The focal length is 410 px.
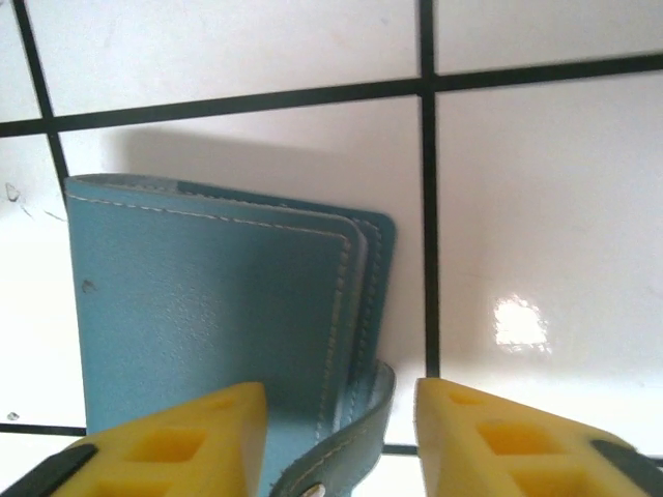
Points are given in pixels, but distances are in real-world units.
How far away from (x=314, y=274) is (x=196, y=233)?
2.8 cm

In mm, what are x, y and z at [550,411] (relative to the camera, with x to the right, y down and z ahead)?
(59, 43, 109)

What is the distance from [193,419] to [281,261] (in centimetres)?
3.4

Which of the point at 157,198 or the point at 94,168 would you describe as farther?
the point at 94,168

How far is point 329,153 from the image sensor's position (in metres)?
0.100

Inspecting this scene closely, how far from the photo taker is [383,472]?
12.4 centimetres

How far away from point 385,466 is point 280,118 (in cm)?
10.4

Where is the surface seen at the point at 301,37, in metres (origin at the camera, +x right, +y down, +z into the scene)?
(-0.007, -0.049, 0.093)

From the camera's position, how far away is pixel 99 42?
10.2cm

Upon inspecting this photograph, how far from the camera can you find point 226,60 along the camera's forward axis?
0.321ft

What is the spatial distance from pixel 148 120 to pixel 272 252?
0.171ft

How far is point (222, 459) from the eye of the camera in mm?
63

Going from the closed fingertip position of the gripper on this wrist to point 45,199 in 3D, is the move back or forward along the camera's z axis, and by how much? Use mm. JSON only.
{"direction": "forward", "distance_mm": 24}

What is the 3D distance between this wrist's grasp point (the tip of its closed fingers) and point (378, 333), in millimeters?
22

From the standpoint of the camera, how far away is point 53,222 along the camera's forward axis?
0.118 metres

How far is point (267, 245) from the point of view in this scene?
0.285 feet

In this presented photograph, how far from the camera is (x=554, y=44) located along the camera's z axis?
0.281ft

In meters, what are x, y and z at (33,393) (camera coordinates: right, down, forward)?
(-0.102, 0.048, 0.139)

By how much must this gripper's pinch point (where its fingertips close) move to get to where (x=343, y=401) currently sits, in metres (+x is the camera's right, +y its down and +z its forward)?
(0.001, 0.000, 0.002)

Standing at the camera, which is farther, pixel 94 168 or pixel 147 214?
pixel 94 168

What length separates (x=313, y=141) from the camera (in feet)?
0.327

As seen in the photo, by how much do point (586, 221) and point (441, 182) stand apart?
3.5 centimetres

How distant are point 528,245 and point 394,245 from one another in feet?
0.106

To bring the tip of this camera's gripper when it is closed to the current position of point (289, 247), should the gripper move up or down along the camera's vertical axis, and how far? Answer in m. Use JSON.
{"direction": "up", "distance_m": 0.035}
